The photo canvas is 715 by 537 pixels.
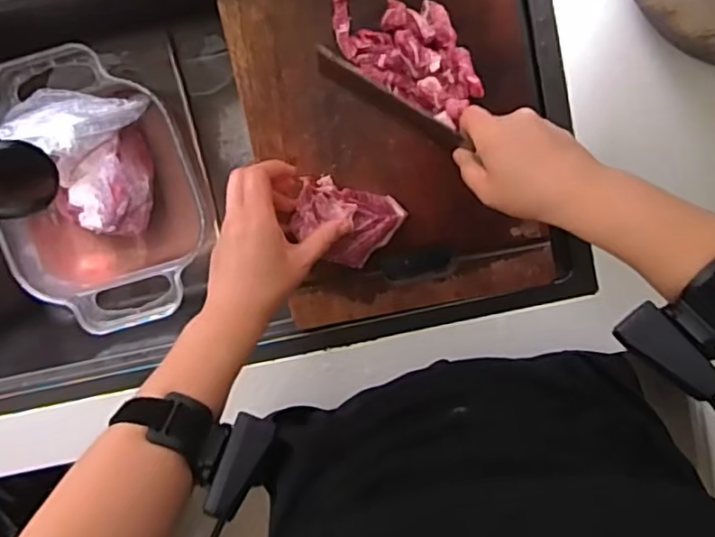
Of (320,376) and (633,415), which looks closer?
(633,415)

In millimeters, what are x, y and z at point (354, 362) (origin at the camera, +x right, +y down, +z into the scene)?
(-2, 93, 624)

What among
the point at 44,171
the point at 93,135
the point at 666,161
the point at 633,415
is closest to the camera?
the point at 44,171

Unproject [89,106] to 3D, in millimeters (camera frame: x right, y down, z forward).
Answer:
(-291, -177, 668)

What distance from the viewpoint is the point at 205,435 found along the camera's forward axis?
0.440 metres

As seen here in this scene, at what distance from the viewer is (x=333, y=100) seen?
557mm

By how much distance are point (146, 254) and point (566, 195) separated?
1.811 feet

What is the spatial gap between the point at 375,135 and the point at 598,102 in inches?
8.20

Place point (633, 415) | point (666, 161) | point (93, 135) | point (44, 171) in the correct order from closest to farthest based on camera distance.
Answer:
1. point (44, 171)
2. point (633, 415)
3. point (666, 161)
4. point (93, 135)

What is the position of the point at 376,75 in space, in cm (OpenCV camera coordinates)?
(1.7, -17.3, 53.9)

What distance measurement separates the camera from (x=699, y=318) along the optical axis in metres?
0.383

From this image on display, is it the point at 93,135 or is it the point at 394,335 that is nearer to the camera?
the point at 394,335

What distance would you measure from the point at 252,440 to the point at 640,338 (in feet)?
0.908

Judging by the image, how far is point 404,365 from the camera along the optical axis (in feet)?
2.014

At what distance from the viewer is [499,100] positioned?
54.9cm

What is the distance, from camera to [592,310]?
59.4cm

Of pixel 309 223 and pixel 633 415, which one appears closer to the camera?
pixel 633 415

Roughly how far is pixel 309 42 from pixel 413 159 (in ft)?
0.465

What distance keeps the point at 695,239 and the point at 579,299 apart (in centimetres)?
21.9

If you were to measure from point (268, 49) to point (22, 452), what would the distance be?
54.2cm

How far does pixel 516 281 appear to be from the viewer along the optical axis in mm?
593

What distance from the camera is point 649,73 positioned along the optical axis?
1.787 ft

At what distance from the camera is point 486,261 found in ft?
1.932
